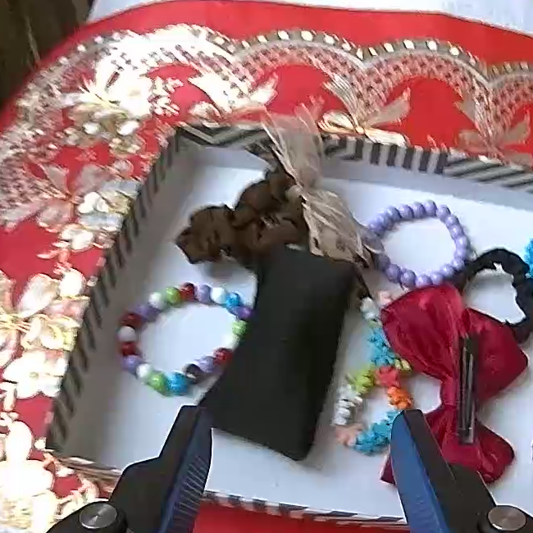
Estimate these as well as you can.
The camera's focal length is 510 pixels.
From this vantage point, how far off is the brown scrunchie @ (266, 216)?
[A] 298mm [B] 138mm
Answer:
A
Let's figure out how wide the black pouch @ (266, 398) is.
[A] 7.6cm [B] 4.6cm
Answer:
B
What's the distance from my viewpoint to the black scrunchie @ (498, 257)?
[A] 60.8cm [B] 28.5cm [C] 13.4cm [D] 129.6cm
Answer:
B
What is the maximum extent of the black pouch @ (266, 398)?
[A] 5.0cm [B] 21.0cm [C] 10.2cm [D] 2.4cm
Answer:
C
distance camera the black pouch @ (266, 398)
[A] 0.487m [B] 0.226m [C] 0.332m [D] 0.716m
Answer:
B
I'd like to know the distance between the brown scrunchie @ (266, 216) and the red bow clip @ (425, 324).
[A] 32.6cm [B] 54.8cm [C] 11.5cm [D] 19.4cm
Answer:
C
